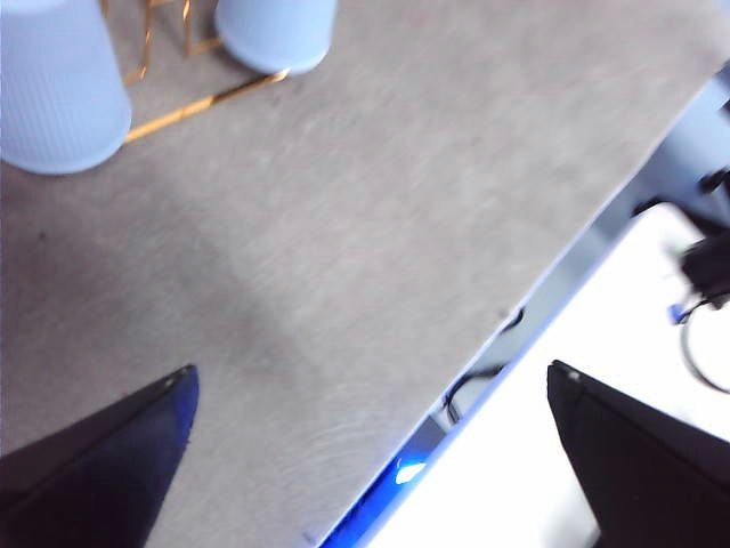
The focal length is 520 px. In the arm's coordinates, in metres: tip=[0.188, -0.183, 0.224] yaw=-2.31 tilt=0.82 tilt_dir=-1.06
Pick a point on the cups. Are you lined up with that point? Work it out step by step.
Cups: at (57, 93)
Where the gripper would land, going straight down: (264, 450)
Offset right in the picture ~ -0.123 m
Offset up in the picture ~ 0.152 m
Picture right, in the arm's axes = (cos(yaw), sin(yaw)) = (cos(-2.31), sin(-2.31)) = (-0.674, -0.739)
Picture up, in the arm's axes = (-sin(yaw), cos(yaw)) = (0.739, -0.674)
Move = offset right * picture right + offset up * picture up = -0.123 * (-0.674, -0.739) + 0.152 * (0.739, -0.674) = (0.195, -0.012) m
Target = tip + move = (0.188, -0.183) + (0.195, -0.012) = (0.383, -0.195) m
Length of the move = sqrt(0.195**2 + (-0.012)**2) = 0.195 m
Lined up (within 0.02 m)? 0.195 >= 0.02, so no
